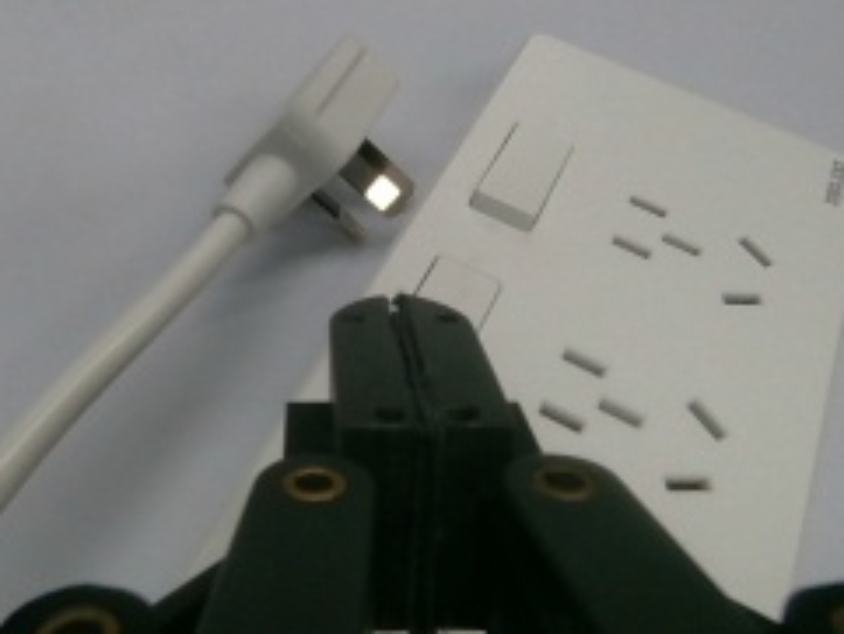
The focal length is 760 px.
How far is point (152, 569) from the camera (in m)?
0.139
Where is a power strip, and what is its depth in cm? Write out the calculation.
Position in the image: (632, 232)
Opposite edges: (456, 158), (825, 400)
Span in the image = √((825 − 456)² + (400 − 158)²) = 441 px
True span ≈ 8.5 cm
Distance from the camera = focal length × true span ÷ span in the image = 760 × 8.5 ÷ 441 = 14.6 cm
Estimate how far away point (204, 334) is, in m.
0.166
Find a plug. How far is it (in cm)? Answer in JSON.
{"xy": [313, 152], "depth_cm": 15.5}
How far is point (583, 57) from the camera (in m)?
0.187
